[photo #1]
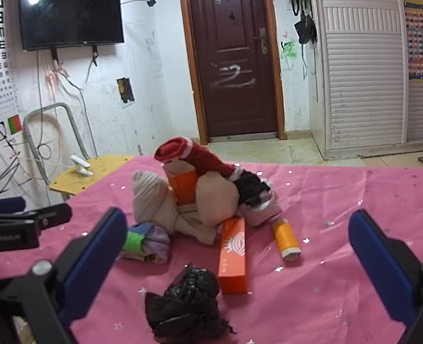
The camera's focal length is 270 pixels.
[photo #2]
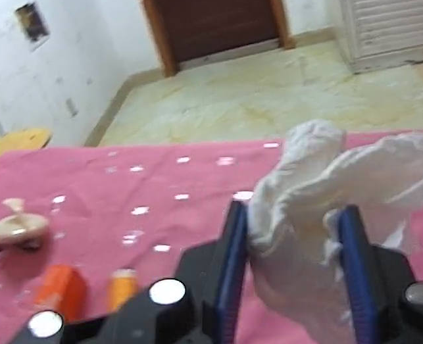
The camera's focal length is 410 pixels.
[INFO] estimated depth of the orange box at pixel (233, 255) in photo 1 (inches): 9.5
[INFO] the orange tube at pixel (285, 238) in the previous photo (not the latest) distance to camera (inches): 10.4
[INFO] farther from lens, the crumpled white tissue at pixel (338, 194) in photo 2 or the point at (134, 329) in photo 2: crumpled white tissue at pixel (338, 194) in photo 2
